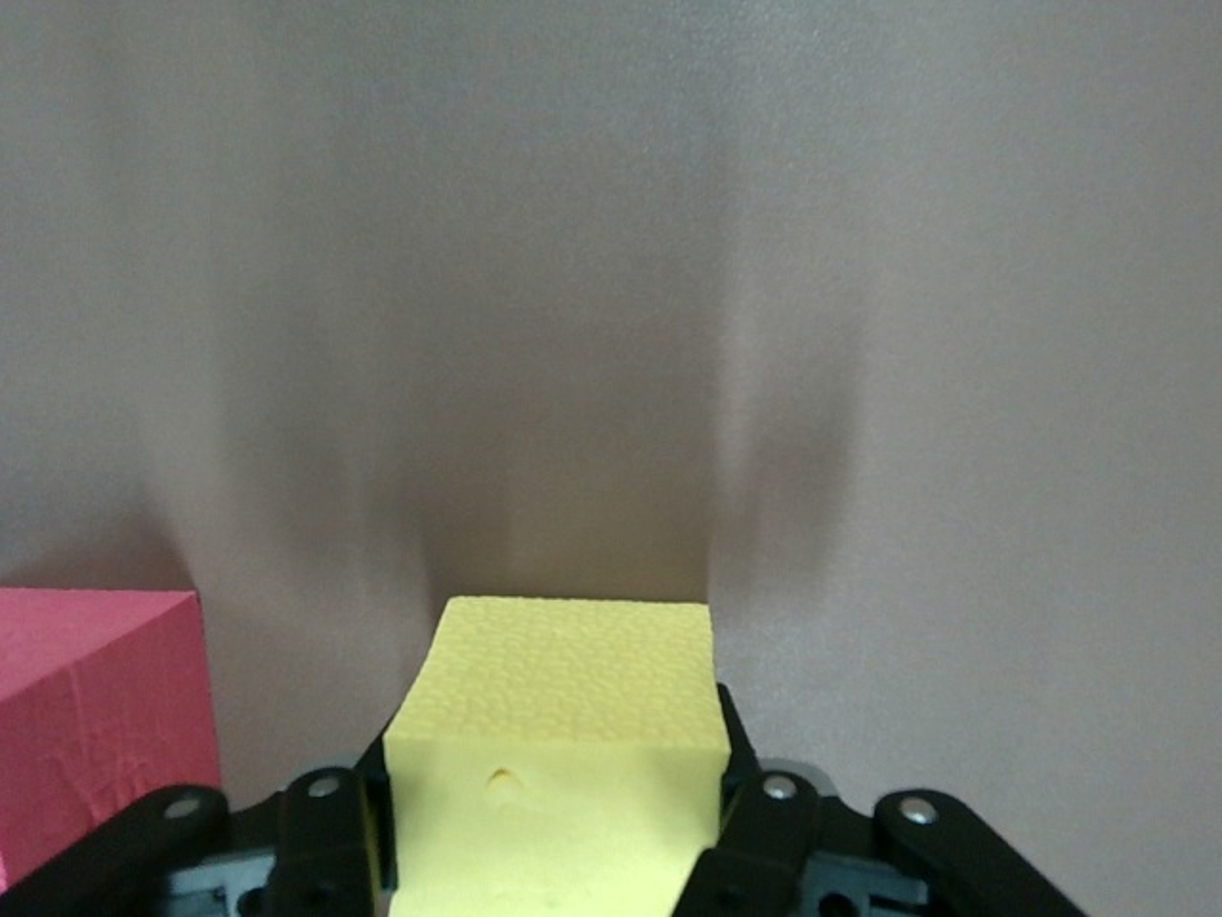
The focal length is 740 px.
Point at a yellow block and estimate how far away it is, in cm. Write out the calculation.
Location: (558, 746)
Edges: (388, 757), (726, 757)
Size in the image = 726 - 388 = 338 px
Physical size ~ 5.4 cm
Depth = focal length * physical size / size in the image = 740 * 5.4 / 338 = 11.8 cm
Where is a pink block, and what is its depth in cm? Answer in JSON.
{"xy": [107, 725], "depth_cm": 15.5}
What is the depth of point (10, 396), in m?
0.17
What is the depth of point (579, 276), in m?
0.16
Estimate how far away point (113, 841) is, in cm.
9.9
